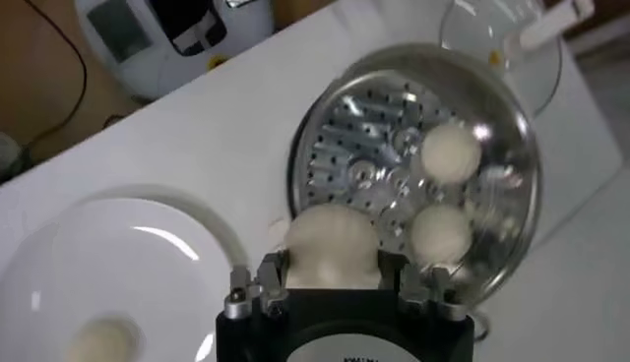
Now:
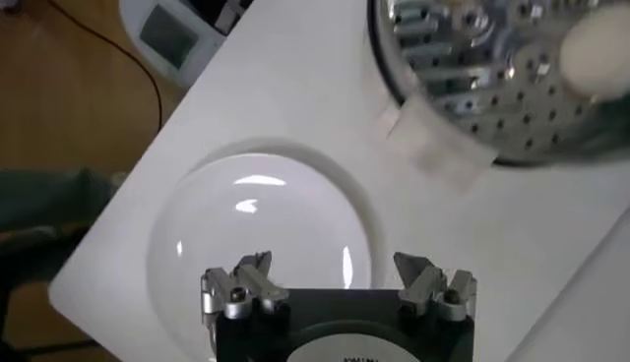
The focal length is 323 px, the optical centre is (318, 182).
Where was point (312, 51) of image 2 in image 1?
[247, 132]
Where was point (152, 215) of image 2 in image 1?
[25, 226]
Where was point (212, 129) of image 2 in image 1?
[128, 164]
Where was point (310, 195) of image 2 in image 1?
[199, 255]
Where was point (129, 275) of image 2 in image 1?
out of view
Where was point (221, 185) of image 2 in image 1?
[117, 221]
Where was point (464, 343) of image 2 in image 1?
on the gripper
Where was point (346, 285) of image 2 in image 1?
[203, 345]
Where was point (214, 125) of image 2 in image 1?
[132, 161]
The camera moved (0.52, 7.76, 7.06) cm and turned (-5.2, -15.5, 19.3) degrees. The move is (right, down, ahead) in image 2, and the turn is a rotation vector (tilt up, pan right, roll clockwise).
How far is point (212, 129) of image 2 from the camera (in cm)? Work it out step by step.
Match in image 1: (128, 164)
Lens distortion: small
Without the rotation = (128, 164) rotated by (5.2, 15.5, -19.3) degrees = (230, 182)
Shift in y = 182 - 129 = 53 px
Pixels from centre = 182 - 182 = 0 px
Depth = (focal length * move down - pixels from centre * move ahead) / shift = (323 * 7.76 - 0 * 7.06) / 53 = (2506.48 - 0) / 53 = 2506.48 / 53 = 47.3 cm
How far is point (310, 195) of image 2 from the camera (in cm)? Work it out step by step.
Match in image 1: (199, 255)
Lens distortion: small
Without the rotation = (199, 255) rotated by (5.2, 15.5, -19.3) degrees = (315, 241)
Shift in y = 241 - 195 = 46 px
Pixels from centre = 241 - 182 = 59 px
Depth = (focal length * move down - pixels from centre * move ahead) / shift = (323 * 7.76 - 59 * 7.06) / 46 = (2506.48 - 416.54) / 46 = 2089.94 / 46 = 45.4 cm
